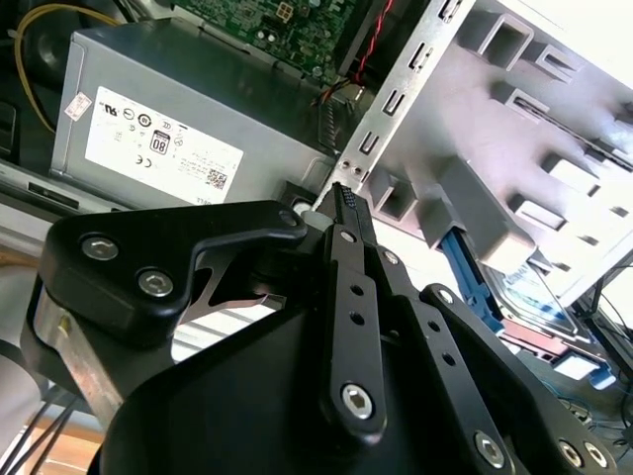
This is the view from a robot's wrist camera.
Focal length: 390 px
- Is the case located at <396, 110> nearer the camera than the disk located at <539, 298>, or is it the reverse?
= case
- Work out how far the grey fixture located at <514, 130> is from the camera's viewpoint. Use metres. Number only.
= 0.350
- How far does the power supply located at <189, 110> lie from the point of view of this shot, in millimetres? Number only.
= 197
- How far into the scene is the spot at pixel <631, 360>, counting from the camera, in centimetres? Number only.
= 109.0
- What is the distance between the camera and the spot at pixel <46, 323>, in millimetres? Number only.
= 79
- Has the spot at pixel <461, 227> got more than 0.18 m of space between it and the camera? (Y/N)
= Y
